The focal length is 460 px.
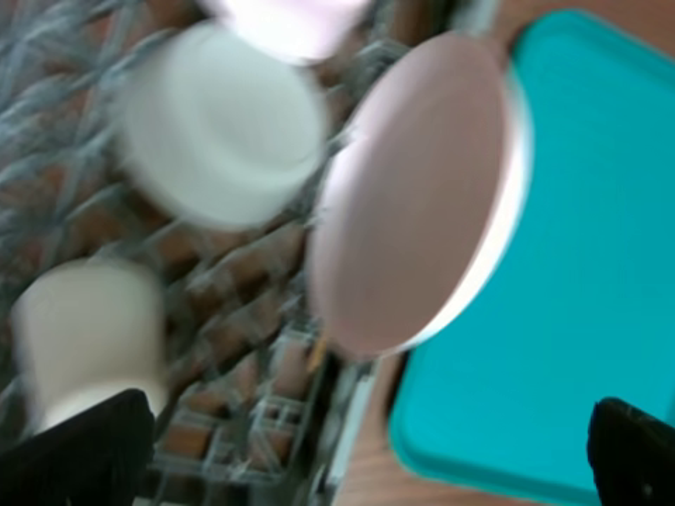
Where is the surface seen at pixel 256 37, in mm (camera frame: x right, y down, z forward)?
(-44, -119, 256)

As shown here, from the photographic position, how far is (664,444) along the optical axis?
0.225 feet

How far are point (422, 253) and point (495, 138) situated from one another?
64 mm

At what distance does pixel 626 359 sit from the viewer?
41.7 centimetres

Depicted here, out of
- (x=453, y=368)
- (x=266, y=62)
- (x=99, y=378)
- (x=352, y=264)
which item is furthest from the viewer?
(x=453, y=368)

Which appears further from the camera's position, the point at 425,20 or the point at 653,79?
the point at 653,79

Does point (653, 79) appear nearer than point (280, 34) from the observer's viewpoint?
No

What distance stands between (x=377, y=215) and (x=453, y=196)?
8.4 cm

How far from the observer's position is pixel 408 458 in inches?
14.98

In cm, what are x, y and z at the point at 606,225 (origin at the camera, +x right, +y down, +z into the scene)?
(24.7, -2.5, 39.9)

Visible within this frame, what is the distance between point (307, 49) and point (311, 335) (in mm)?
205

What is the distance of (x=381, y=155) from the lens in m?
0.304

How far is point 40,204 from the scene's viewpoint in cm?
32.3

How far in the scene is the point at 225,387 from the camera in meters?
0.358

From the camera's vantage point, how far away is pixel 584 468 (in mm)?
421

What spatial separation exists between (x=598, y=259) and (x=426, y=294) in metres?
0.280

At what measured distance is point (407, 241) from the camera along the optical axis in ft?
0.817
